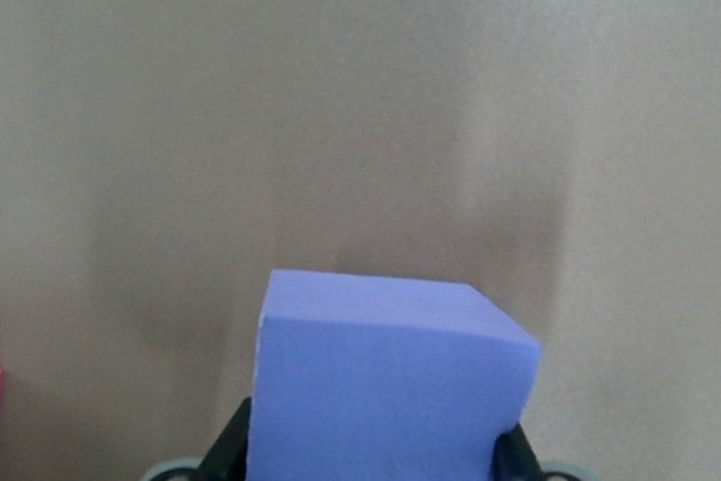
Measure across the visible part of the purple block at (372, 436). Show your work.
True size ≈ 5.0 cm
Edge pixels: (252, 427), (491, 445)
Size in pixels = √((491 − 252)² + (445 − 427)²) = 240 px
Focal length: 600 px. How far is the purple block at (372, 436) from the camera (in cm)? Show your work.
Distance = focal length × true size / size in pixels = 600 × 5.0 / 240 = 12.5 cm
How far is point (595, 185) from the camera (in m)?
0.186
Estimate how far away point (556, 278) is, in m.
0.188
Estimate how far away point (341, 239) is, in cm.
18.8
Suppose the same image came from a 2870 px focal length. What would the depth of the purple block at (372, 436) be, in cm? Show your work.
Distance = focal length × true size / size in pixels = 2870 × 5.0 / 240 = 59.8 cm
